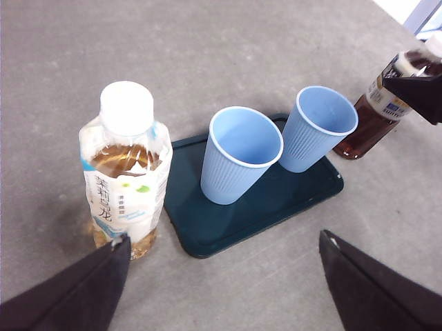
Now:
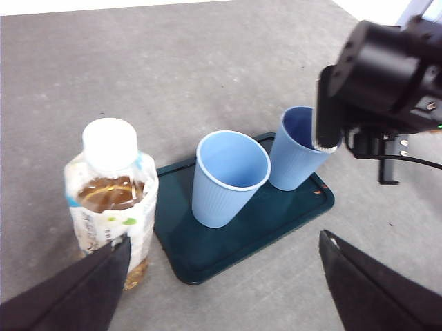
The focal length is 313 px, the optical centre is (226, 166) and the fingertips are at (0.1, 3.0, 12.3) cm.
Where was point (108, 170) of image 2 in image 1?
[124, 135]
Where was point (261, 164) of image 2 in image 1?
[273, 142]
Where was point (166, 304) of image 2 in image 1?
[173, 275]
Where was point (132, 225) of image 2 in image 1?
[145, 192]
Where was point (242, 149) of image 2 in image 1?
[255, 126]
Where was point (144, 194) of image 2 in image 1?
[159, 162]
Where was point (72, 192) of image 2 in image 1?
[87, 155]
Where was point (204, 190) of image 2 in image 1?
[215, 166]
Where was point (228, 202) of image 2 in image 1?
[239, 179]
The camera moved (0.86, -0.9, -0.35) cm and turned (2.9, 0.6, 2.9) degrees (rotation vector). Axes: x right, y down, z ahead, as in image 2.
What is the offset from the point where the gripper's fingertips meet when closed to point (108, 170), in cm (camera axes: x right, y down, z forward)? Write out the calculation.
Match in image 1: (124, 135)
Lens distortion: small
Without the rotation = (124, 135) rotated by (-2.9, -0.6, -2.9) degrees = (120, 156)
Parallax in y = 156 - 170 = -14 px
Pixels from centre = 156 - 166 = -10 px
Depth = (focal length * move down - pixels from centre * move ahead) / parallax = (313 * (-0.9) - (-10) * (-0.35)) / (-14) = (-281.7 - 3.5) / (-14) = -285.2 / (-14) = 20.4 cm
Right of the camera = (x - centre x) * depth / focal length = (108 - 226) * 20.4 / 313 = -7.7 cm
Down from the camera = (y - centre y) * depth / focal length = (170 - 166) * 20.4 / 313 = 0.3 cm
From the fingertips = (right, down, depth) - fingertips = (-7.7, 0.3, 20.4) - (0.1, 3.0, 12.3) = (-7.8, -2.7, 8.1) cm
Would closing now pinch that exact spot? no
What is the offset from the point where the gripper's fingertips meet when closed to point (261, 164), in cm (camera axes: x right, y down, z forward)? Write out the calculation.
Match in image 1: (273, 142)
Lens distortion: small
Without the rotation = (273, 142) rotated by (-2.9, -0.6, -2.9) degrees = (269, 156)
Parallax in x = 269 - 261 = 8 px, too small to triangulate
Depth by eye: about 35.7 cm
Right of the camera = (x - centre x) * depth / focal length = (261 - 226) * 35.7 / 313 = 4.0 cm
Down from the camera = (y - centre y) * depth / focal length = (164 - 166) * 35.7 / 313 = -0.2 cm
From the fingertips = (right, down, depth) - fingertips = (4.0, -0.2, 35.7) - (0.1, 3.0, 12.3) = (3.9, -3.2, 23.4) cm
Would closing now pinch that exact spot? no
